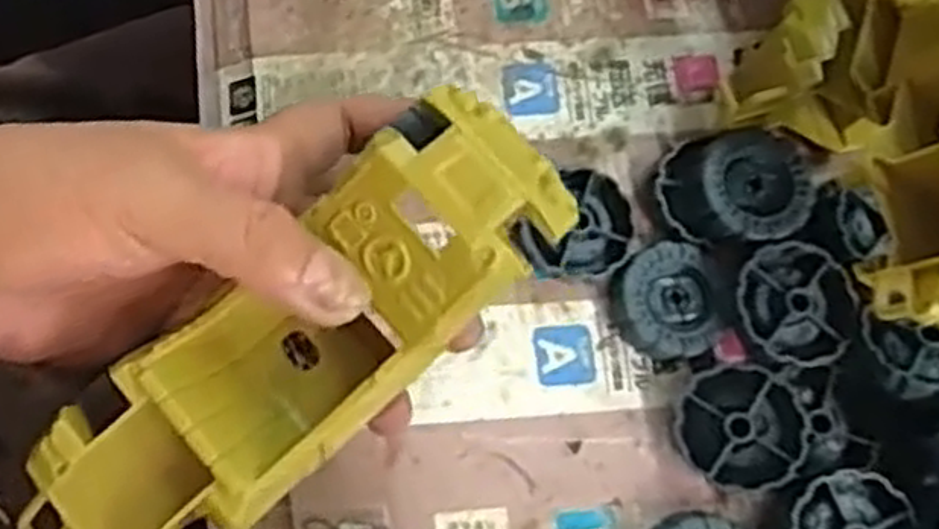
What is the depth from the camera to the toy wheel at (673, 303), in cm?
35.4
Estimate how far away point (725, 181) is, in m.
0.346
